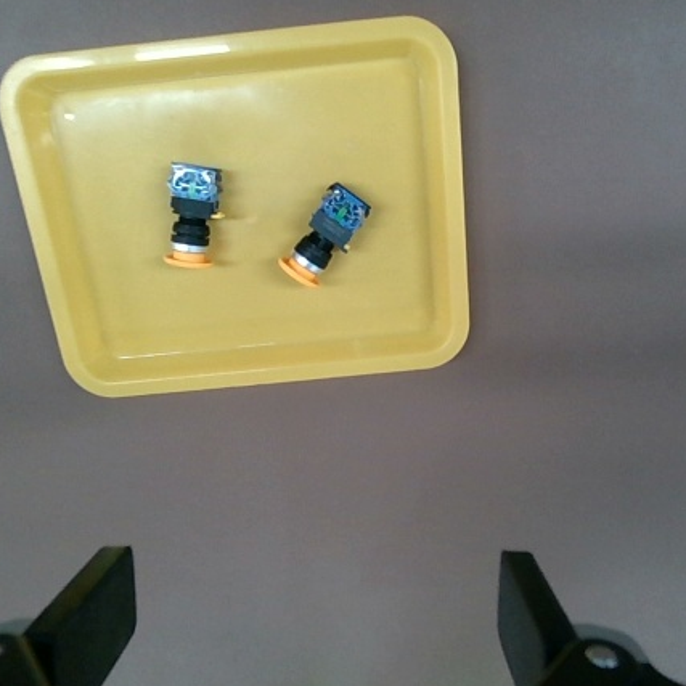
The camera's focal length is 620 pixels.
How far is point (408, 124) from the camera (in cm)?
48.2
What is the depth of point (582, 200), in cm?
50.0
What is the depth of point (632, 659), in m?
0.11
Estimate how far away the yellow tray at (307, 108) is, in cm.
47.6
